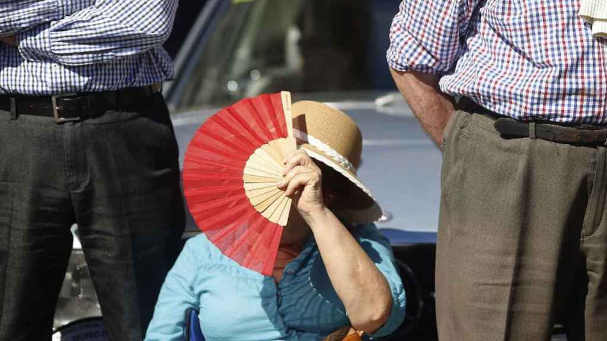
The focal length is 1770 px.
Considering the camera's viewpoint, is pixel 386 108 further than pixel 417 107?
Yes

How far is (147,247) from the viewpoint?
4.55 m

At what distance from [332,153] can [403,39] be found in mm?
394

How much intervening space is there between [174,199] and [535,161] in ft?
4.24

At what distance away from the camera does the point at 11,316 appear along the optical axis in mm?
4449

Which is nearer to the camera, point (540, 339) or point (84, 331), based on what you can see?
point (540, 339)

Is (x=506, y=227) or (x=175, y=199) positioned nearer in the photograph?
(x=506, y=227)

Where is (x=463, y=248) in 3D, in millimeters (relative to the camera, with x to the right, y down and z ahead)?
(349, 170, 3844)

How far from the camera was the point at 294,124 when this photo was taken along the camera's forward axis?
4.36 m

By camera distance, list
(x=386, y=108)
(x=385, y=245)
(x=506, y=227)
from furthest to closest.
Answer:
(x=386, y=108)
(x=385, y=245)
(x=506, y=227)

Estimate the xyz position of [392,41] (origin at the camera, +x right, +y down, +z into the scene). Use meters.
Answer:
(0.21, -0.30, 4.11)

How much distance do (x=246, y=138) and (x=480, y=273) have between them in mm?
676

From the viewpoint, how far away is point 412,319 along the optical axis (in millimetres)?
5004

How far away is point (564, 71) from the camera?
3.57 m

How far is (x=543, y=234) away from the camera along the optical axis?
12.1 feet

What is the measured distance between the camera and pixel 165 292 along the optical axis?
177 inches

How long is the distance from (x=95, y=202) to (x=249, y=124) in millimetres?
494

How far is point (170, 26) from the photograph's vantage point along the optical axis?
14.4 feet

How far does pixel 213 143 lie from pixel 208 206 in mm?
150

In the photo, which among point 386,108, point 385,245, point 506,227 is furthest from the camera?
point 386,108

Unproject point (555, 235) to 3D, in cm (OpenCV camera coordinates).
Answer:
(52, 13, 365)

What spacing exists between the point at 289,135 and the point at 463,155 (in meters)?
0.43

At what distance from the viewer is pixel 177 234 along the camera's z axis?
471 cm
